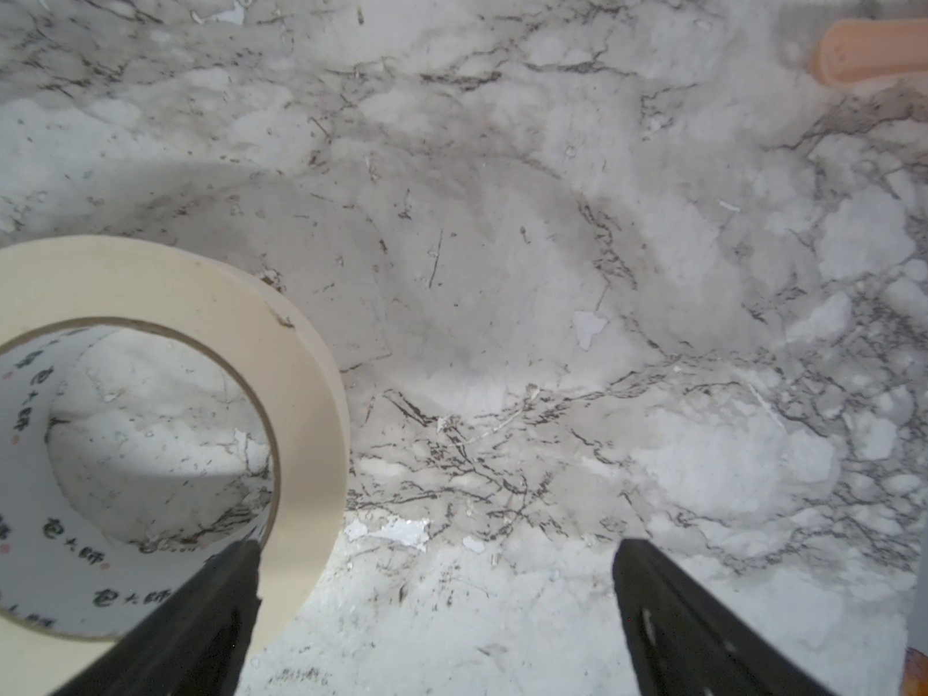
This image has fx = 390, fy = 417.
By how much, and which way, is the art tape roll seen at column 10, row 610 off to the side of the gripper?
0.104 m to the left
